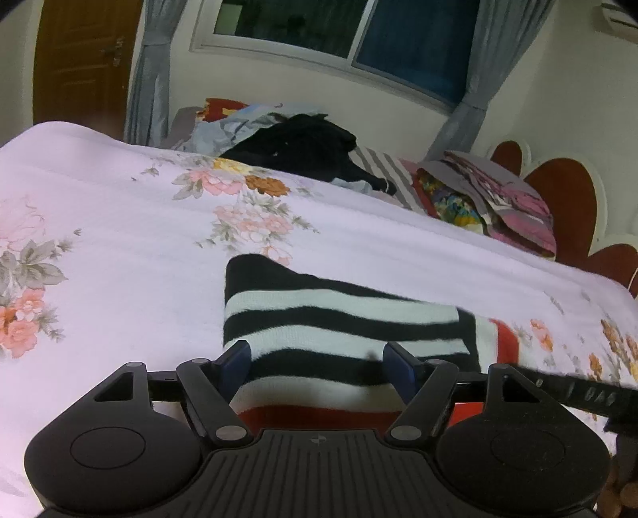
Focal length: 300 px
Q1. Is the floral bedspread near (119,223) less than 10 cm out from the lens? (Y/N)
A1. N.

